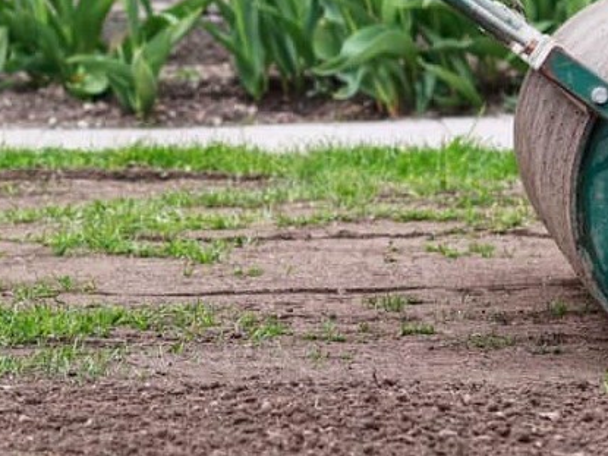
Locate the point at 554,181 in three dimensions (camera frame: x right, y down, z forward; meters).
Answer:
(0.41, -0.08, 6.95)

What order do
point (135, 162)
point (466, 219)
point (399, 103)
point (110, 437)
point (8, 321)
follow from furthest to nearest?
point (399, 103), point (135, 162), point (466, 219), point (8, 321), point (110, 437)

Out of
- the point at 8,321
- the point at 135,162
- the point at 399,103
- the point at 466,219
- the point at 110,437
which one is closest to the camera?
the point at 110,437

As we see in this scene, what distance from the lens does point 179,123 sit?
14.2m

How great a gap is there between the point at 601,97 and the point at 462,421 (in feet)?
2.71

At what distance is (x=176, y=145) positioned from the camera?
12280 mm

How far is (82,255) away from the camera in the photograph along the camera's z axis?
9224 millimetres

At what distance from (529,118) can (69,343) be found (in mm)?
945

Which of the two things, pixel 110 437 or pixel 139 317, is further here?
pixel 139 317

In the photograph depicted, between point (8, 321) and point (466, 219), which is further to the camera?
point (466, 219)

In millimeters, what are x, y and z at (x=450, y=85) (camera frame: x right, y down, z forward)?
(487, -472, 14236)

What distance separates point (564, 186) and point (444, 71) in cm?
724

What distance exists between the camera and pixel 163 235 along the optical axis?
31.9ft

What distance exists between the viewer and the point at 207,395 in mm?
6281

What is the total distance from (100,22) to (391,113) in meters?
1.08

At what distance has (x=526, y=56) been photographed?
21.9ft

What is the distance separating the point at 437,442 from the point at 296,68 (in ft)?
29.0

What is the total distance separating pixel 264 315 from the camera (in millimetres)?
7884

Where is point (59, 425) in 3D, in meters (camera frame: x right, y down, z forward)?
(-0.34, 0.27, 5.91)

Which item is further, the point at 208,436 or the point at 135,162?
the point at 135,162

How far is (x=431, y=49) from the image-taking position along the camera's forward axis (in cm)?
1414

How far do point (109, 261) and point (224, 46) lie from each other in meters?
5.49

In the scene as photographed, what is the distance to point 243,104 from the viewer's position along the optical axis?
14.7m
